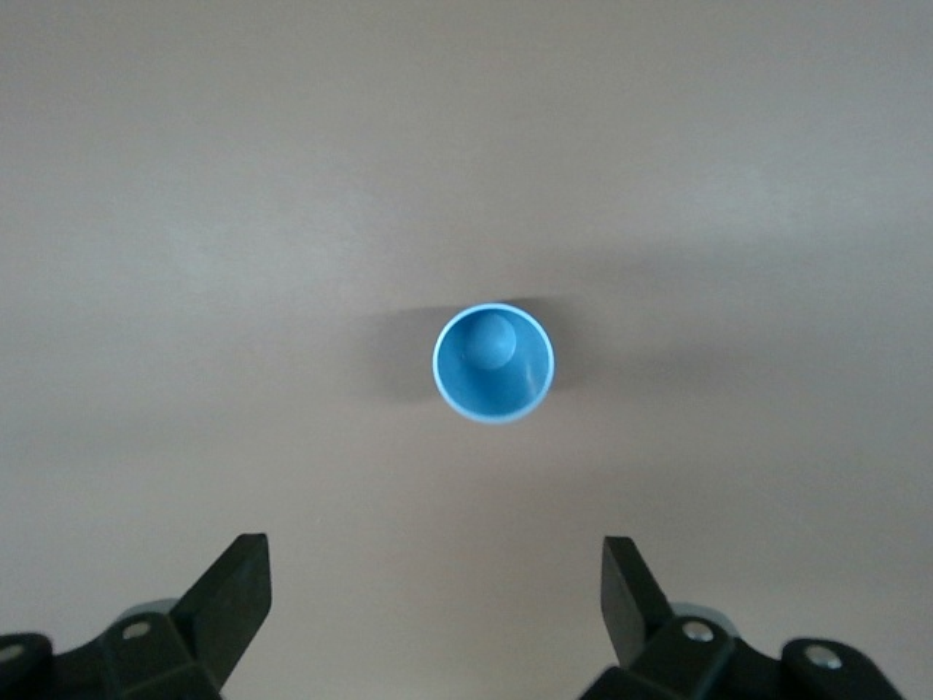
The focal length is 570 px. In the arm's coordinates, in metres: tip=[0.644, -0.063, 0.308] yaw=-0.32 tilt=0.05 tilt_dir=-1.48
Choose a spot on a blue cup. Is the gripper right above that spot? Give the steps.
Blue cup: at (493, 353)
Where the gripper would land: (452, 383)
Error right in the picture ≈ 0.034 m
Error up in the picture ≈ 0.025 m
Picture right, in the arm's axes = (cos(yaw), sin(yaw)) = (cos(-0.32), sin(-0.32)) = (0.949, -0.315)
Picture up, in the arm's axes = (-sin(yaw), cos(yaw)) = (0.315, 0.949)
Move = error right × picture right + error up × picture up = 0.034 × (0.949, -0.315) + 0.025 × (0.315, 0.949) = (0.040, 0.013) m
Goal = tip + move = (0.644, -0.063) + (0.040, 0.013) = (0.684, -0.050) m
Length of the move = √(0.040² + 0.013²) = 0.042 m
Lined up (within 0.02 m)? 0.042 ≥ 0.02, so no
